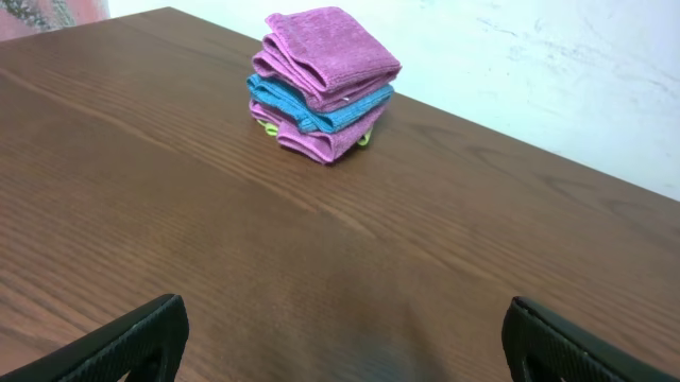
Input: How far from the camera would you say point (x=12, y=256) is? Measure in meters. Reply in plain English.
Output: The image puts point (x=12, y=256) at a depth of 0.235 meters.
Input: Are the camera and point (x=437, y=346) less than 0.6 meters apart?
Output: Yep
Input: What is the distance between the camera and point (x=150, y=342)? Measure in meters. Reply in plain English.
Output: The camera's distance to point (x=150, y=342) comes out to 0.079 meters.
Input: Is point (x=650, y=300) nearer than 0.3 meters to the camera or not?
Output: Nope
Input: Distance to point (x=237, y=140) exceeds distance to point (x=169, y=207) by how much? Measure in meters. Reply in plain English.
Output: Relative to point (x=169, y=207), point (x=237, y=140) is further back by 0.094 meters.
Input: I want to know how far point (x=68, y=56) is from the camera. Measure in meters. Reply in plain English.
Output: By my estimate, point (x=68, y=56) is 0.441 meters from the camera.
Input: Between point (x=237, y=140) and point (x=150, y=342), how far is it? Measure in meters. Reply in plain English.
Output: From point (x=150, y=342) to point (x=237, y=140) it is 0.336 meters.
